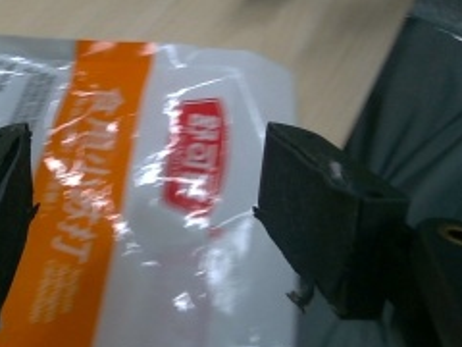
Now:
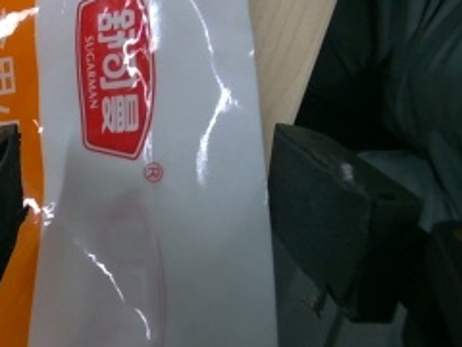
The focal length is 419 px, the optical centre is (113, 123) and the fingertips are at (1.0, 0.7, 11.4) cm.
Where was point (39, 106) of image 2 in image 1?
[129, 165]
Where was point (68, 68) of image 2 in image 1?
[159, 144]
